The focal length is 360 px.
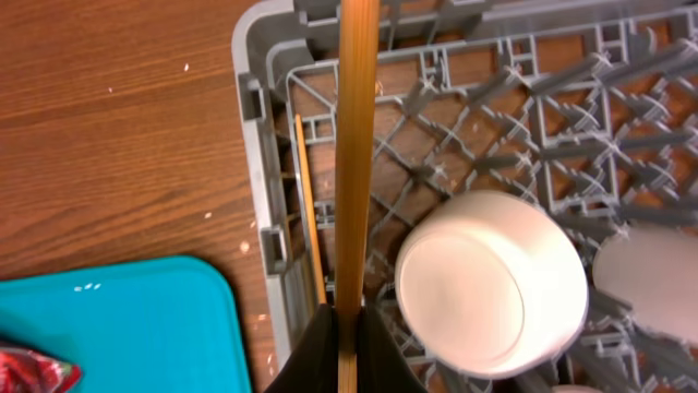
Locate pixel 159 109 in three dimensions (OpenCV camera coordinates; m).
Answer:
(-0.168, -0.077, 0.318)

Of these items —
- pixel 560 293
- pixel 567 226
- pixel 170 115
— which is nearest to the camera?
pixel 560 293

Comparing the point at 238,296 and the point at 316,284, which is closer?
the point at 316,284

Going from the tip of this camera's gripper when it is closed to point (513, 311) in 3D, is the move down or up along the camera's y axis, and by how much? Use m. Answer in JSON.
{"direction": "down", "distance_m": 0.028}

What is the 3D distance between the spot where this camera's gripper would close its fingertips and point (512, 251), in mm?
128

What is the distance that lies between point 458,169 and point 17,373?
414mm

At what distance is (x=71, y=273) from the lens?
1.029 feet

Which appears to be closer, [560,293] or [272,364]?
[560,293]

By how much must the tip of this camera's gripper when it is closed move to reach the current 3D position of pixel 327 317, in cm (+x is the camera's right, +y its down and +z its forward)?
(-0.4, -0.6, -1.1)

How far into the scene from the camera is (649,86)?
289 mm

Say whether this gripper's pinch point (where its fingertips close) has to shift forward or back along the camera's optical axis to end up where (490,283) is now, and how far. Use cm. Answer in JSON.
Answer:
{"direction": "forward", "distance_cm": 10.0}

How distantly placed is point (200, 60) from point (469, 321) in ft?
0.99

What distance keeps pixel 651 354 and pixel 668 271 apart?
0.10 m

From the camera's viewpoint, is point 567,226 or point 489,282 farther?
point 567,226

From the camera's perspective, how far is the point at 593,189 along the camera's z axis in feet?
0.95

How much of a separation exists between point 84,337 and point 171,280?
10.1 cm

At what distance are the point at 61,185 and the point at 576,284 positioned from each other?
1.370 feet

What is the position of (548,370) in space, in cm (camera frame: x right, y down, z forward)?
(17.0, 14.8, 29.6)

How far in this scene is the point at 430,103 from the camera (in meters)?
0.30

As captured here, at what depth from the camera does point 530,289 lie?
18.3cm

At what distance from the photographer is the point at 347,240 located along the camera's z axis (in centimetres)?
7.8

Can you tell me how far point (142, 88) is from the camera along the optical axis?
1.045 ft

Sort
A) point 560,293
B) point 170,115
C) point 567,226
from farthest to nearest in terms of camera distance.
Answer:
1. point 170,115
2. point 567,226
3. point 560,293

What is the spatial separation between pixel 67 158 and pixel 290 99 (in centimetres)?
21.9

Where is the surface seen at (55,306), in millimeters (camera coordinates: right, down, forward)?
(-270, 103, 325)

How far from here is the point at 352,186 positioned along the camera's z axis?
7.2 centimetres

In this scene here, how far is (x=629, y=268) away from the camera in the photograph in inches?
9.49
